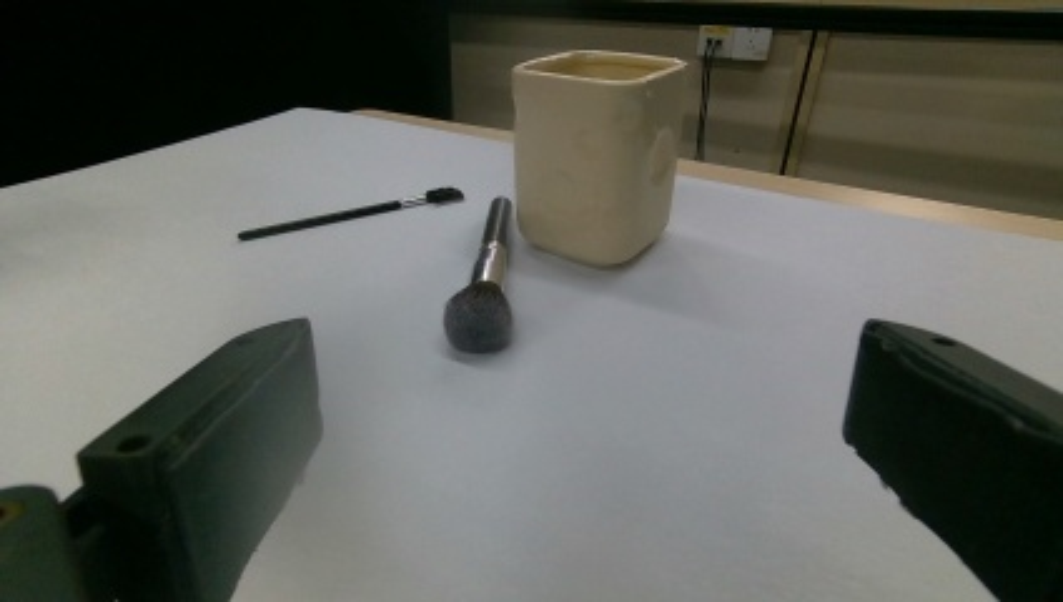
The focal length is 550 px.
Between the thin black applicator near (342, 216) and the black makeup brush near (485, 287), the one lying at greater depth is the thin black applicator.
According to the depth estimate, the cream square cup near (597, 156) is 286 millimetres from the camera.
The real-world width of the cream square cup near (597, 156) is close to 94 millimetres.
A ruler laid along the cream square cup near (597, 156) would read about 138 millimetres.
